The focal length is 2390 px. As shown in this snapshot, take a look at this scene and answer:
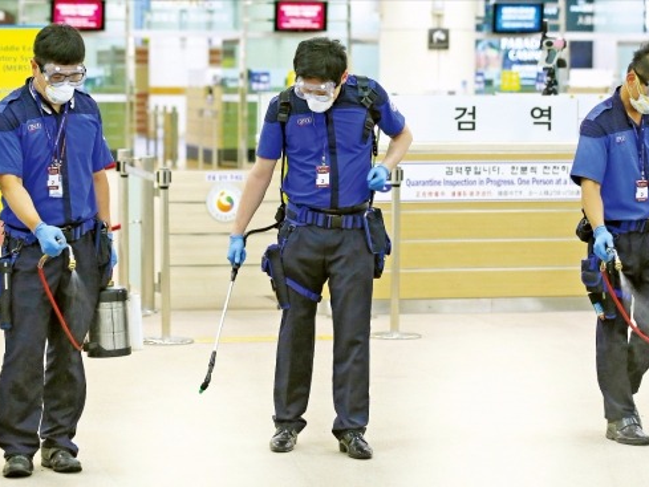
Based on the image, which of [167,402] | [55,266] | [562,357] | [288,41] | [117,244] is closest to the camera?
[55,266]

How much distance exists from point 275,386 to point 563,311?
648cm

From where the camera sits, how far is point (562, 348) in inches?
518

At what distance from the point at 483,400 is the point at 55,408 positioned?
2846 millimetres

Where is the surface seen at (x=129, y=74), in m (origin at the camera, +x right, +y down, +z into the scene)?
(-2.69, -2.32, 33.00)

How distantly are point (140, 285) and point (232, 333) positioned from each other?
63.8 inches

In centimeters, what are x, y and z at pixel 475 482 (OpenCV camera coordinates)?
(53, 84, 844)

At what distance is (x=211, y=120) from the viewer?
114ft

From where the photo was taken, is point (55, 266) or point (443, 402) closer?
point (55, 266)

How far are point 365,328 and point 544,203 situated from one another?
6414 mm

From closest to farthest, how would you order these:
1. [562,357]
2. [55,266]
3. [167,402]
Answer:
[55,266]
[167,402]
[562,357]

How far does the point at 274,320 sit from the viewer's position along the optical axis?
14.7 meters

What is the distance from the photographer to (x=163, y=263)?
13.7m

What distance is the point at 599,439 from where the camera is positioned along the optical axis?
950 centimetres

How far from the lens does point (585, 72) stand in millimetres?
38349

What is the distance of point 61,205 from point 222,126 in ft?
85.1

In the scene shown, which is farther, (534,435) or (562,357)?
(562,357)

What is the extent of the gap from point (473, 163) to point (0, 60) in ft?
10.7

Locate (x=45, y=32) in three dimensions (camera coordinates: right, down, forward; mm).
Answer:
(-945, -715, 8120)

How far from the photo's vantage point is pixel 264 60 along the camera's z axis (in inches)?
1299

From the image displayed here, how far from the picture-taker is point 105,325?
8623 millimetres

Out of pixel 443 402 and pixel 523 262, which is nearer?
pixel 443 402

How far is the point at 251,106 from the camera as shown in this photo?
32.8 meters
